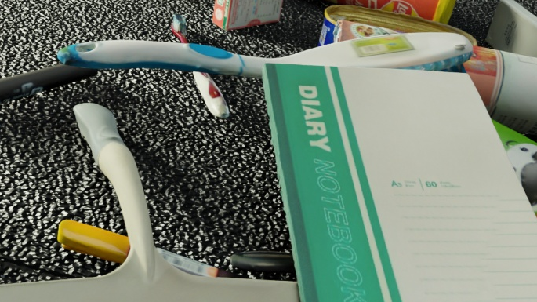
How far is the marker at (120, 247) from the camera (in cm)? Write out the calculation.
Edge pixels: (59, 223), (233, 276)
True size parallel to the image plane ≈ 10.4 cm
Size in pixels = √((233 - 59)² + (276 - 223)²) = 182 px
Focal length ≈ 720 px
Depth = focal length · true size / size in pixels = 720 · 10.4 / 182 = 41.1 cm
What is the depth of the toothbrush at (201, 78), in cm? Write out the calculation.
Edge pixels: (172, 17), (223, 118)
True size parallel to the image plane ≈ 10.3 cm
Size in pixels = √((223 - 172)² + (118 - 17)²) = 113 px
Depth = focal length · true size / size in pixels = 720 · 10.3 / 113 = 65.6 cm
